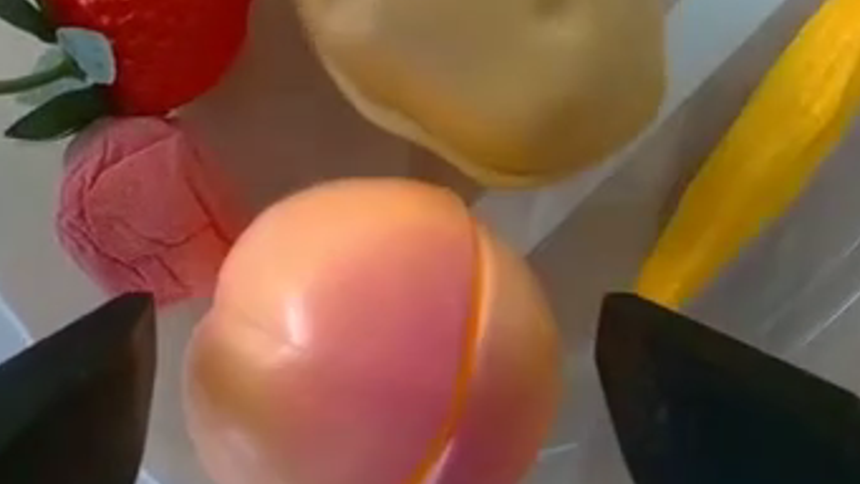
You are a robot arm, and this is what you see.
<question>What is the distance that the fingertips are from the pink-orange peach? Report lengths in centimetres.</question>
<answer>1.7</answer>
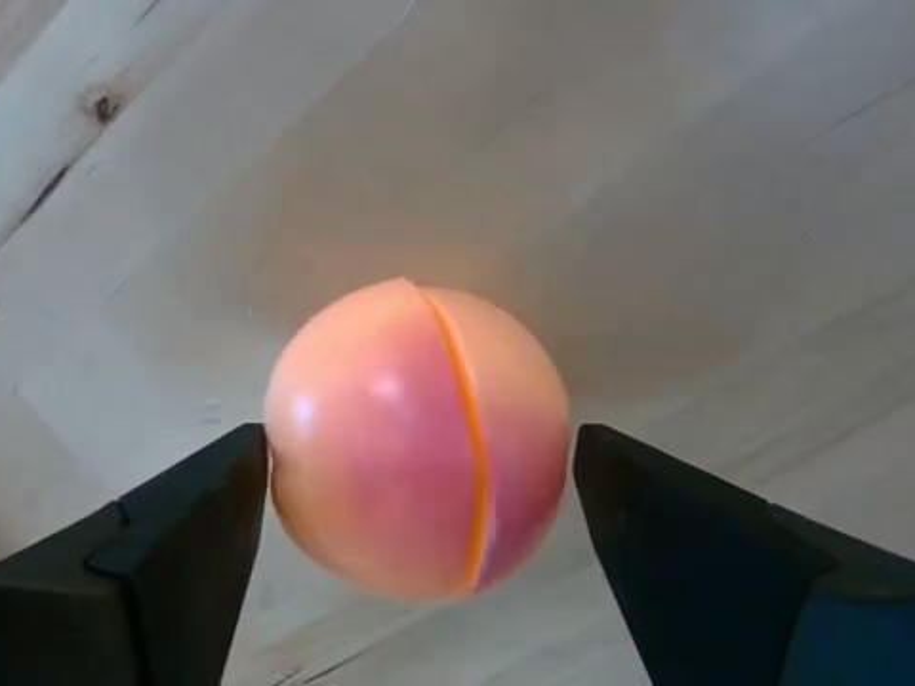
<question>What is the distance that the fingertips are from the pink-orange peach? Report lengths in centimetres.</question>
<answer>2.0</answer>
